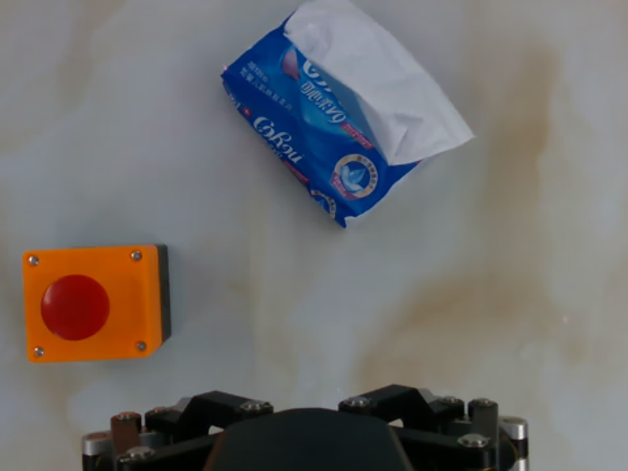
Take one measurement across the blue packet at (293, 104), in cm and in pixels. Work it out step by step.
Real size ≈ 13.0 cm
Endpoints: (245, 53), (382, 198)
Size in pixels = √((382 − 245)² + (198 − 53)²) = 199 px
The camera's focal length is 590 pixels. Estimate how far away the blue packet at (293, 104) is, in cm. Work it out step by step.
Distance from the camera = focal length × real size ÷ size in pixels = 590 × 13.0 ÷ 199 = 38.5 cm
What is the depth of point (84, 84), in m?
0.432
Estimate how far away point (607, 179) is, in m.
0.438
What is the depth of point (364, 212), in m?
0.429
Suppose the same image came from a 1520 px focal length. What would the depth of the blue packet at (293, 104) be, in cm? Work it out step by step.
Distance from the camera = focal length × real size ÷ size in pixels = 1520 × 13.0 ÷ 199 = 99.3 cm
